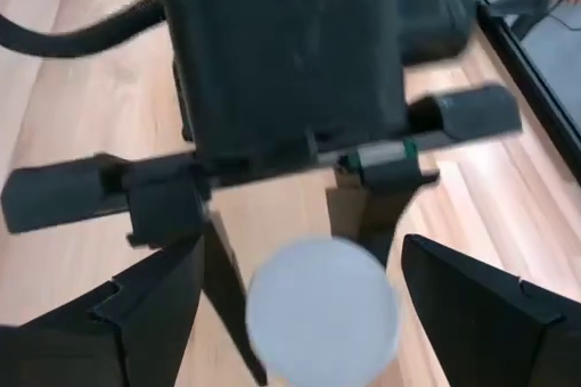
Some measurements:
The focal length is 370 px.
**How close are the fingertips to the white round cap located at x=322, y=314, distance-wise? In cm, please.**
2.3 cm

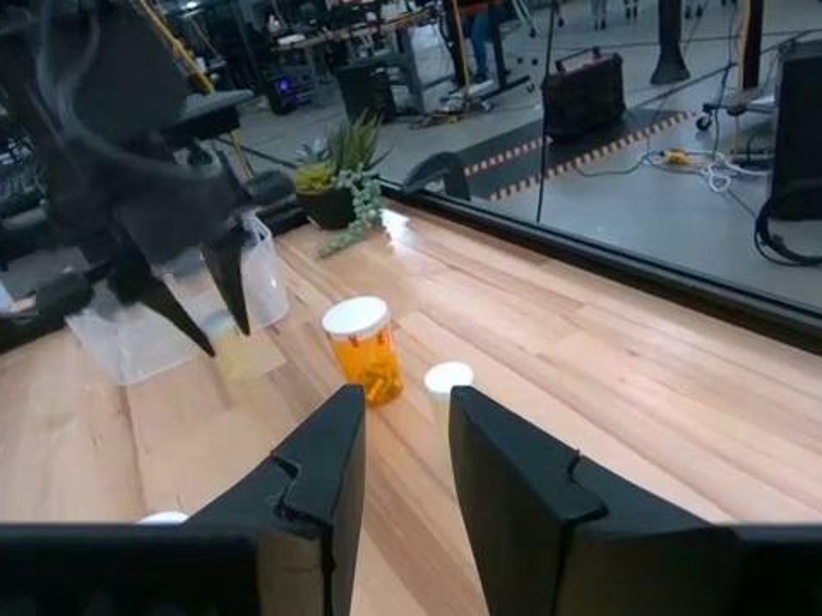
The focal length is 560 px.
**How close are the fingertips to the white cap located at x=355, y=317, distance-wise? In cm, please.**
27.0 cm

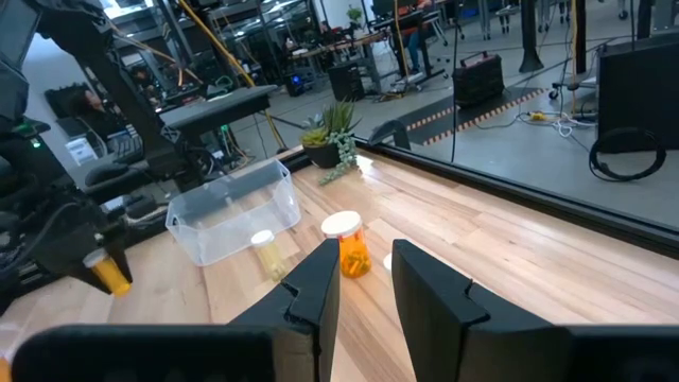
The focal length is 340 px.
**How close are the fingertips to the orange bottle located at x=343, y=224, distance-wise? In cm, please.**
27.8 cm

